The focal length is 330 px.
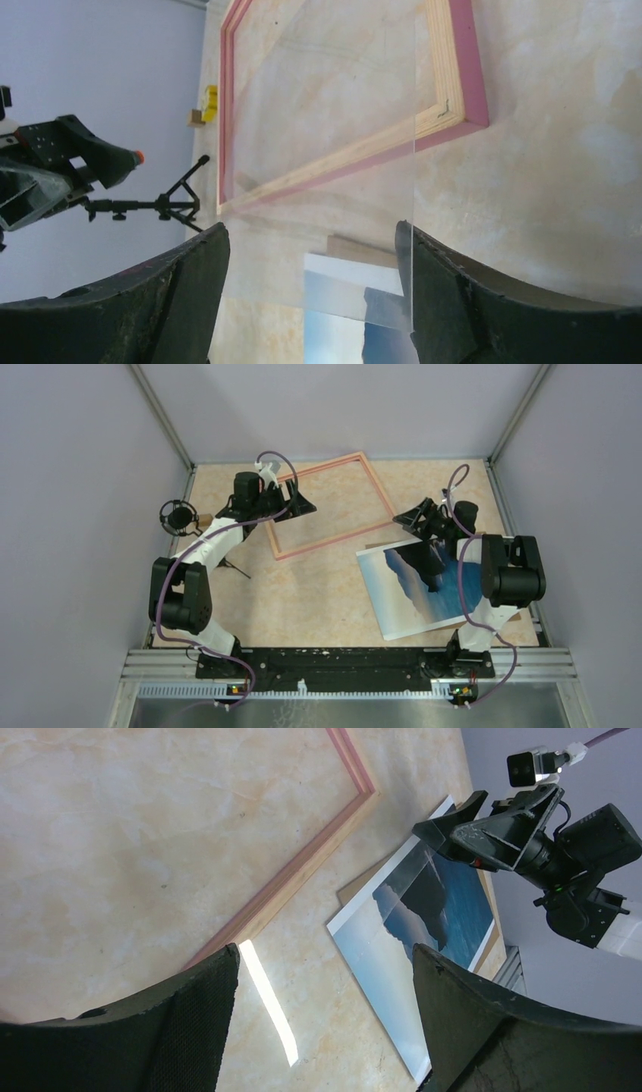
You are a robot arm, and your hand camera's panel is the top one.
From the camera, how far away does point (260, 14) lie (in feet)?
1.51

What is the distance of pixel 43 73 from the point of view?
67.6 cm

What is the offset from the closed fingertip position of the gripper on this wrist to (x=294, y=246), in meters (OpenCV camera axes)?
(-0.024, 0.043, 0.186)

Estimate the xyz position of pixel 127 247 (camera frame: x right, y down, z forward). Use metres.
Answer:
(-0.483, 0.158, 0.810)

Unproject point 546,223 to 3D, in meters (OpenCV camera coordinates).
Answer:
(0.098, 0.017, 0.141)

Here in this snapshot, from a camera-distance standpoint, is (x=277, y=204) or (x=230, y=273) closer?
(x=277, y=204)

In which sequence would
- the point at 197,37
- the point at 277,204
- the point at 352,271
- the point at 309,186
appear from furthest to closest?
1. the point at 197,37
2. the point at 277,204
3. the point at 309,186
4. the point at 352,271

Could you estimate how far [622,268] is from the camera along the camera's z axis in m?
0.12

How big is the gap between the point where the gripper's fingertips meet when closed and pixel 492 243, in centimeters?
9.0

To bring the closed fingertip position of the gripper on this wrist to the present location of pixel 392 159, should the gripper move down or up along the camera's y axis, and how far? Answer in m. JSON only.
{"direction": "up", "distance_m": 0.037}

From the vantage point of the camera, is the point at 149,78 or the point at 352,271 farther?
the point at 149,78

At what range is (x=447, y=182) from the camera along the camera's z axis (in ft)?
0.61

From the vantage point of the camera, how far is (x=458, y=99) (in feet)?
0.52

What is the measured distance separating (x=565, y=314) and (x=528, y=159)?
0.397ft

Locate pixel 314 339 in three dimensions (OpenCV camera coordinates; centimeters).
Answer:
(-0.6, 13.7, 28.6)

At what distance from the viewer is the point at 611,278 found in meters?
0.12

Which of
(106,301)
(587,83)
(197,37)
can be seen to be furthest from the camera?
(197,37)

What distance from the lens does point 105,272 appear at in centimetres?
79.4

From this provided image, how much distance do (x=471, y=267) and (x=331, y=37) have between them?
26.1 cm

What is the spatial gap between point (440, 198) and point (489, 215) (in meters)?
0.03

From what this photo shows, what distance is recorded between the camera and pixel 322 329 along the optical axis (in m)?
0.28

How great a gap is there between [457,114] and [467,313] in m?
0.11

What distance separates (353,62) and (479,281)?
22.2cm

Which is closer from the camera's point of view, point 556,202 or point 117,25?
point 556,202

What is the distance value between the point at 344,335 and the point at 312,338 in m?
0.05

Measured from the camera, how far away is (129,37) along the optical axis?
2.449 feet

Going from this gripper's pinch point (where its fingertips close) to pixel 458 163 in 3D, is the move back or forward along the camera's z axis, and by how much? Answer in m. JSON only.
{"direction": "forward", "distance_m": 0.031}
